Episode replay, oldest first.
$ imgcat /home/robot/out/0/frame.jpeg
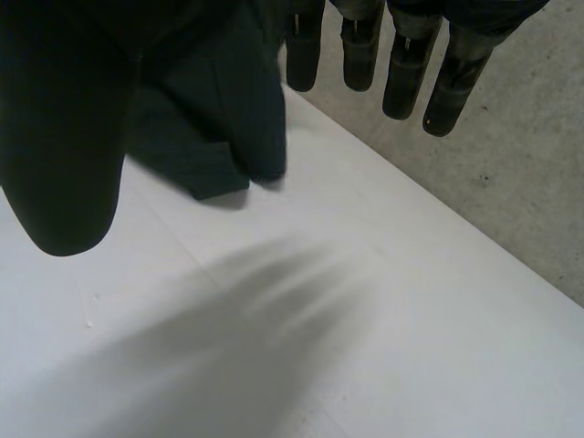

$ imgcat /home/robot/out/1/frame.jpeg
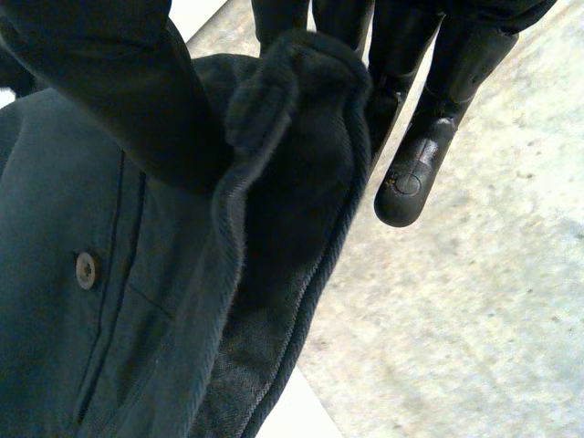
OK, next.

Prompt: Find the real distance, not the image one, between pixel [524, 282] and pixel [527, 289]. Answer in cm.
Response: From pixel [524, 282] to pixel [527, 289] it is 1.3cm.

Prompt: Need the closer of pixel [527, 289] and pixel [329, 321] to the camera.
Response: Looking at pixel [527, 289] and pixel [329, 321], the camera sits closer to pixel [527, 289].

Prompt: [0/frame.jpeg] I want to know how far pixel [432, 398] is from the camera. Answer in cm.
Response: Seen from the camera, pixel [432, 398] lies at a depth of 23.5cm.

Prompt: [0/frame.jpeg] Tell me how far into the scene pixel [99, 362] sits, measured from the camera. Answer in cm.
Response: The z-distance from the camera to pixel [99, 362] is 15.8cm.

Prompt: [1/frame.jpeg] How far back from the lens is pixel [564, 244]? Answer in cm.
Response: The distance from the camera to pixel [564, 244] is 60.4cm.

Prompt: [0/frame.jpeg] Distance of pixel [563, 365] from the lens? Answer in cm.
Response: Measured from the camera, pixel [563, 365] is 36.3cm away.

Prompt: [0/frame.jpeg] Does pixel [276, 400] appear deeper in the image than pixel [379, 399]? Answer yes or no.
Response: no

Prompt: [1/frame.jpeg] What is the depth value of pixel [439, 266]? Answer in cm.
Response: The depth at pixel [439, 266] is 67.1cm.

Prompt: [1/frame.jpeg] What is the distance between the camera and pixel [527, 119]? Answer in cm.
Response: The camera is separated from pixel [527, 119] by 64.2cm.

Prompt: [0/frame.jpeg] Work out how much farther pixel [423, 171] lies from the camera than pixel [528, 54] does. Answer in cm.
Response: The depth of pixel [423, 171] exceeds that of pixel [528, 54] by 12.2cm.

